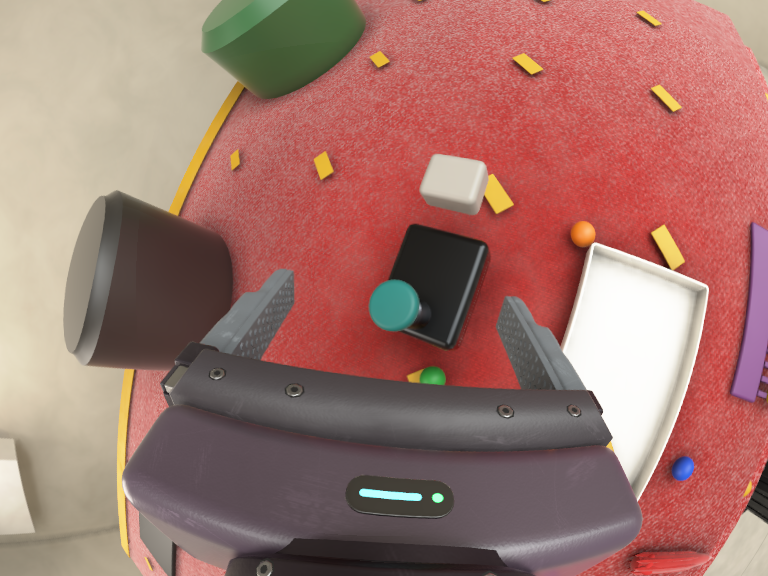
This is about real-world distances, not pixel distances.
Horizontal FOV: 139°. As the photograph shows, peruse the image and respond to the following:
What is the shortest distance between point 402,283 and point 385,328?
0.107ft

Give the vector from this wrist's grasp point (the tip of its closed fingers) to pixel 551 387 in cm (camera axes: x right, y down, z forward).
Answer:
(5.2, 2.9, -6.6)

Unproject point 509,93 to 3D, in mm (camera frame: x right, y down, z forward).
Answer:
(163, -253, 334)

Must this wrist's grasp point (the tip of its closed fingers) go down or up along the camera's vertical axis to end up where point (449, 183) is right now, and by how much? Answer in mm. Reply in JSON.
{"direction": "up", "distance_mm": 90}

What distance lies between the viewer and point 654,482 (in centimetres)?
19.0

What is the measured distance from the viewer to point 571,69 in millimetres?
304

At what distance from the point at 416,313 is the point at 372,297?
33mm

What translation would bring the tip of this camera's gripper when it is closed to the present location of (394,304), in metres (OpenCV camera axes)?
(0.000, 0.005, 0.049)

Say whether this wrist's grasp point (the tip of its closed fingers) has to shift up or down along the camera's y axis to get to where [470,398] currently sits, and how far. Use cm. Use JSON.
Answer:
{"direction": "down", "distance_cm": 2.1}

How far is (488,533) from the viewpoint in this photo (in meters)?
0.040

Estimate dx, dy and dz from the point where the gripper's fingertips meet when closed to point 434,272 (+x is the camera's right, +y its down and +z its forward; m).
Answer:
(0.036, -0.019, 0.105)

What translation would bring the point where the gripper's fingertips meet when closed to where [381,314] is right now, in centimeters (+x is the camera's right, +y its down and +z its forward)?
(-0.9, 1.2, 5.2)

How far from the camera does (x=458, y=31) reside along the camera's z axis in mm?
388

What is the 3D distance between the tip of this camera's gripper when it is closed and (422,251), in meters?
0.122

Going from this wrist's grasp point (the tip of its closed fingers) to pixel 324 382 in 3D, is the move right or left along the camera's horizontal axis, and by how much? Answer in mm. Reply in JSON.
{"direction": "left", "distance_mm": 22}

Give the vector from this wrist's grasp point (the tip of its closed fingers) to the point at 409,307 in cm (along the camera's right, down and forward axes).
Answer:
(0.9, 0.7, 4.5)

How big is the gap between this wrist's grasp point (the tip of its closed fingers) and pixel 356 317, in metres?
0.199

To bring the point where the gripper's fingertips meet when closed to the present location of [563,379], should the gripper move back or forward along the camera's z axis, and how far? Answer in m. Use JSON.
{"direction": "back", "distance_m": 0.066}

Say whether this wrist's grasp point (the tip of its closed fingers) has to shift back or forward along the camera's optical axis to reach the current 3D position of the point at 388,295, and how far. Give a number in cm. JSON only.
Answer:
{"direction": "forward", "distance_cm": 5.2}

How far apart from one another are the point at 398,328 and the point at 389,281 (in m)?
0.033
